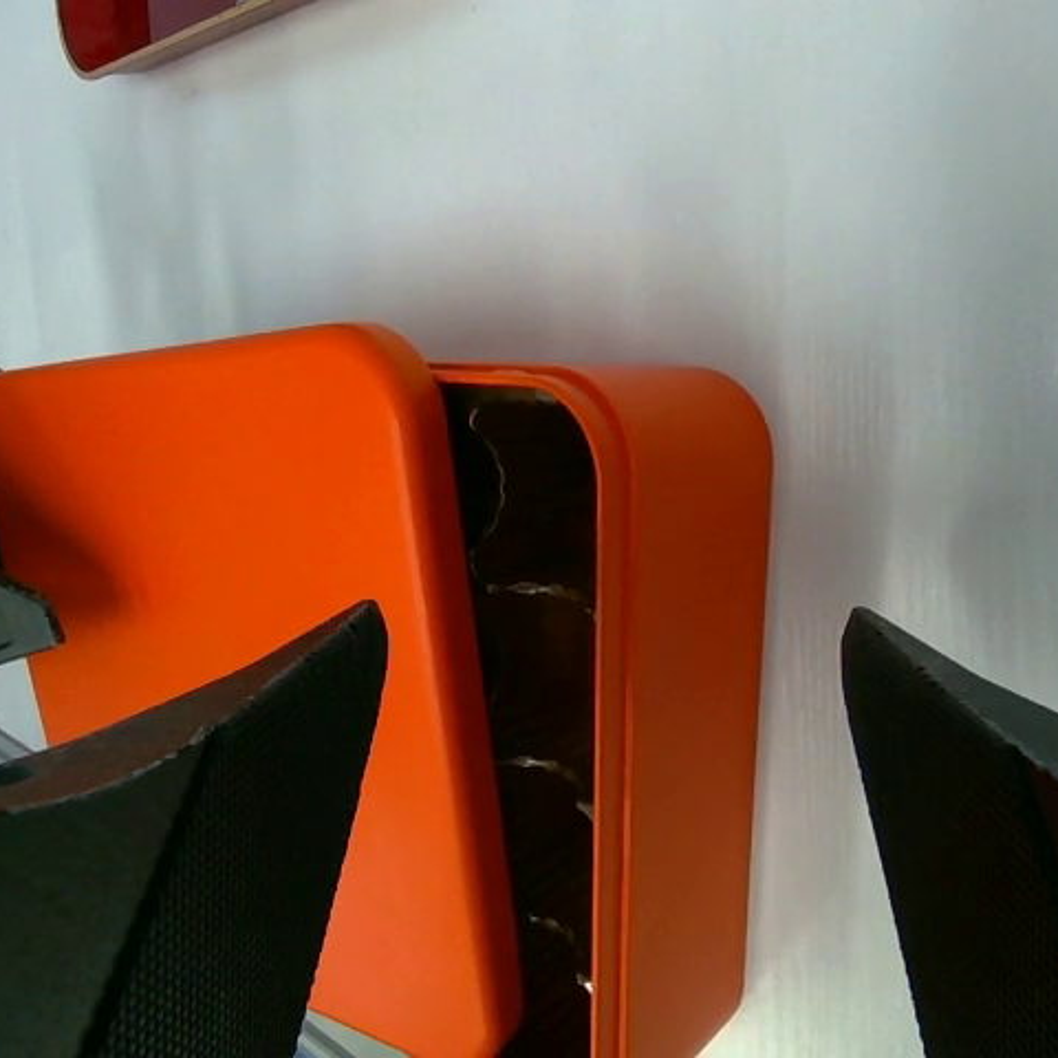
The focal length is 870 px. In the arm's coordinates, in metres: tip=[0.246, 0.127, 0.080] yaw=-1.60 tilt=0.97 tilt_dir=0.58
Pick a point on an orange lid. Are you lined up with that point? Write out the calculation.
Orange lid: at (199, 501)
Going straight down, the gripper lands at: (647, 621)
Offset right in the picture ≈ -0.112 m
Offset up in the picture ≈ 0.016 m
Picture right, in the arm's axes = (cos(yaw), sin(yaw)) = (cos(-1.60), sin(-1.60)) = (-0.029, -1.000)
Picture up, in the arm's axes = (-sin(yaw), cos(yaw)) = (1.000, -0.029)
Move = offset right × picture right + offset up × picture up = -0.112 × (-0.029, -1.000) + 0.016 × (1.000, -0.029) = (0.019, 0.112) m
New position = tip + move = (0.246, 0.127) + (0.019, 0.112) = (0.265, 0.239) m
Distance to move = √(0.019² + 0.112²) = 0.114 m
Lined up (within 0.02 m)? 0.114 ≥ 0.02, so no
